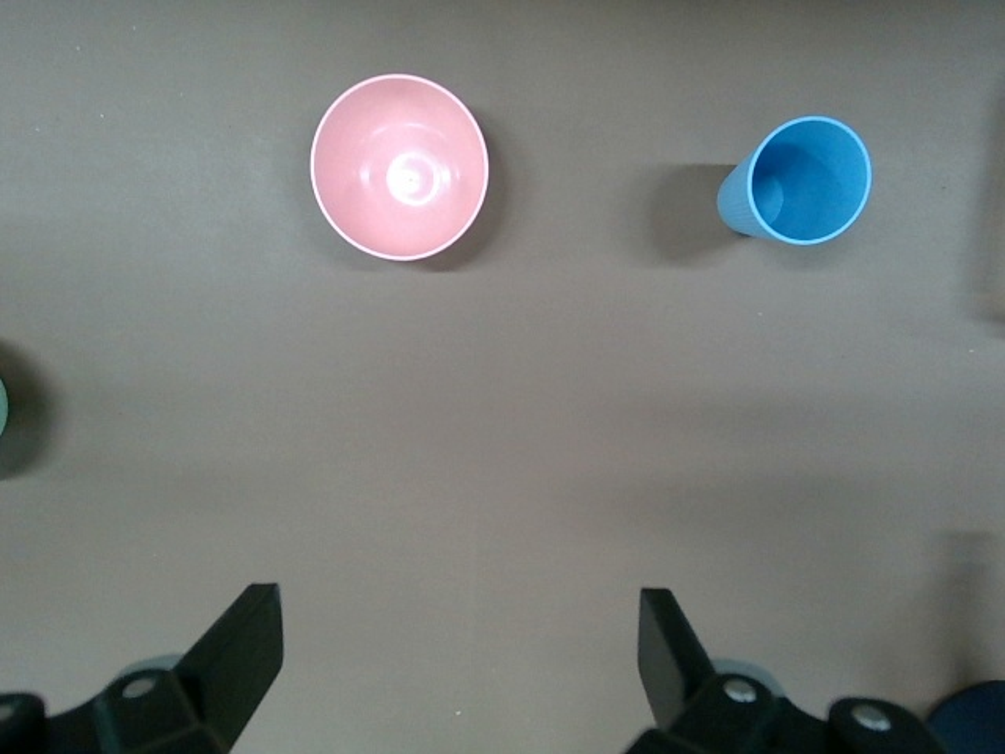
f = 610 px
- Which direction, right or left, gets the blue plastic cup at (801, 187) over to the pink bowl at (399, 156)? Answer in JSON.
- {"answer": "left"}
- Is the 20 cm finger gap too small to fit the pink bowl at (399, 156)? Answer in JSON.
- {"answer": false}
